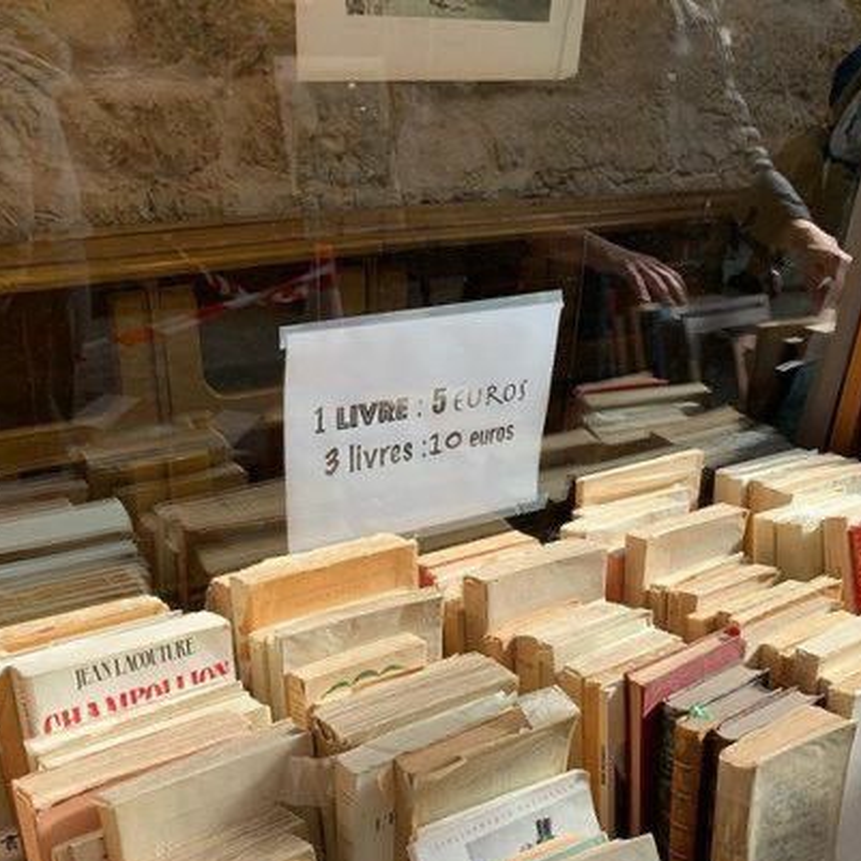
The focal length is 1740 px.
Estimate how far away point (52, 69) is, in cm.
128.1
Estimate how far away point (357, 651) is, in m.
1.242
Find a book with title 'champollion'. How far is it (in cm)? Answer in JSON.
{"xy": [121, 670], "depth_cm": 115.4}
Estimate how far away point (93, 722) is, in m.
1.147
